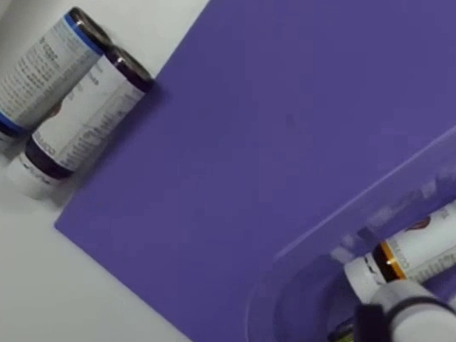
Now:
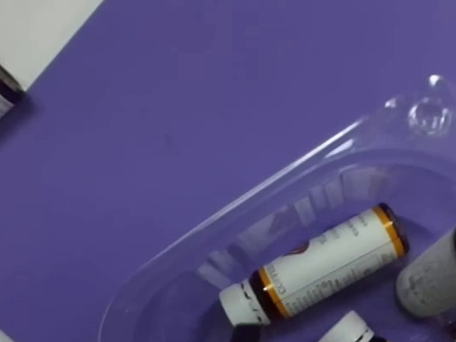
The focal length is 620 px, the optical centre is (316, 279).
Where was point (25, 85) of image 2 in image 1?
[154, 73]
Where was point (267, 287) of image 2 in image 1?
[391, 261]
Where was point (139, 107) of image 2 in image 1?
[260, 88]
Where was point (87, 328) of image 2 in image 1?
[222, 300]
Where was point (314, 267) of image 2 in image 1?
[436, 242]
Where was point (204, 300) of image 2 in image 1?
[329, 273]
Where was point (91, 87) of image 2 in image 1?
[215, 71]
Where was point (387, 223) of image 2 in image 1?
out of view
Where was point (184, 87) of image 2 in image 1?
[303, 66]
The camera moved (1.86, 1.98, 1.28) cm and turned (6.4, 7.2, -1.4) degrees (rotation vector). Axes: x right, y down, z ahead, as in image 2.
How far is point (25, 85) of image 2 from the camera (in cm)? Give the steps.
Same point in image 1: (154, 73)
Lens distortion: small
With the camera's turn undone = (154, 73) rotated by (-6.4, -7.2, 1.4) degrees = (78, 136)
Parallax in x = 78 - 25 = 53 px
Pixels from centre = 78 - 316 = -238 px
Depth = (focal length × move right - pixels from centre × move ahead) / parallax = (620 × 1.86 - (-238) × 1.28) / 53 = (1153.2 - (-304.64)) / 53 = 1457.84 / 53 = 27.5 cm
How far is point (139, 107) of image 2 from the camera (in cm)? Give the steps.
Same point in image 1: (260, 88)
Lens distortion: small
With the camera's turn undone = (260, 88) rotated by (-6.4, -7.2, 1.4) degrees = (187, 157)
Parallax in y = 157 - 107 = 50 px
Pixels from centre = 157 - 279 = -122 px
Depth = (focal length × move down - pixels from centre × move ahead) / parallax = (620 × 1.98 - (-122) × 1.28) / 50 = (1227.6 - (-156.16)) / 50 = 1383.76 / 50 = 27.7 cm
